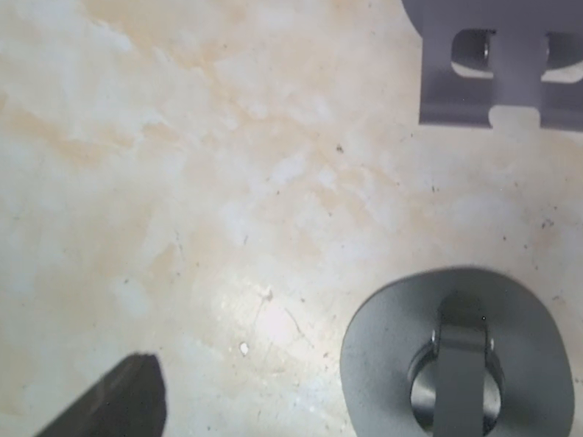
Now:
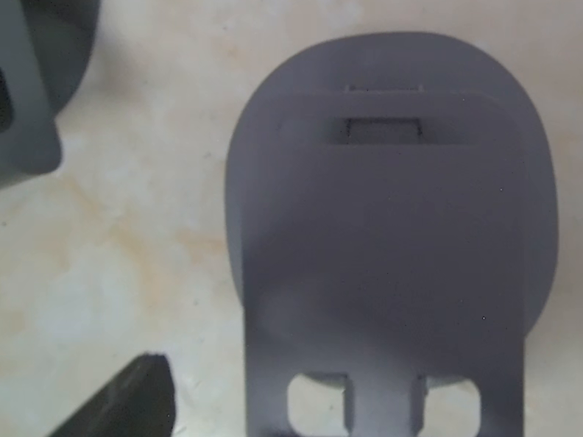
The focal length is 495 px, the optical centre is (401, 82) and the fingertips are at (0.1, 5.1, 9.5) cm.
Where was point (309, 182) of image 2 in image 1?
out of view
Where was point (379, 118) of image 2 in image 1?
out of view
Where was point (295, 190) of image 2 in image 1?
out of view
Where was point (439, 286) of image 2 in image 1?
out of view
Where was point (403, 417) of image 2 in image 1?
[532, 63]
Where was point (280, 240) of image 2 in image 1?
out of view
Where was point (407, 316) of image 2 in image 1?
out of view
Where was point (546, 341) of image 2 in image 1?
out of view
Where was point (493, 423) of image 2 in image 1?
out of view
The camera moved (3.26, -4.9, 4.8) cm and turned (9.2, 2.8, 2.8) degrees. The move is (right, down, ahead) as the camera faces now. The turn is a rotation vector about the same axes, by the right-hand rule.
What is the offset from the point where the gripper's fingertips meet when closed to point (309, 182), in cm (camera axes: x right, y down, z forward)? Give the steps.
Match in image 1: out of view, so can't triangulate
Estimated depth: about 10.4 cm
Right of the camera = (x - centre x) * depth / focal length = (309 - 401) * 10.4 / 495 = -1.9 cm
Down from the camera = (y - centre y) * depth / focal length = (182 - 82) * 10.4 / 495 = 2.1 cm
Offset = (right, down, depth) - fingertips = (-1.9, 2.1, 10.4) - (0.1, 5.1, 9.5) = (-2.0, -3.0, 0.9) cm
Between the fingers? no
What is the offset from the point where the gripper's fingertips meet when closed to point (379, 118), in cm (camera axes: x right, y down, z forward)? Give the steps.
Match in image 1: out of view, so can't triangulate
Estimated depth: about 10.7 cm
Right of the camera = (x - centre x) * depth / focal length = (379 - 401) * 10.7 / 495 = -0.5 cm
Down from the camera = (y - centre y) * depth / focal length = (118 - 82) * 10.7 / 495 = 0.8 cm
Offset = (right, down, depth) - fingertips = (-0.5, 0.8, 10.7) - (0.1, 5.1, 9.5) = (-0.6, -4.3, 1.2) cm
Between the fingers? no
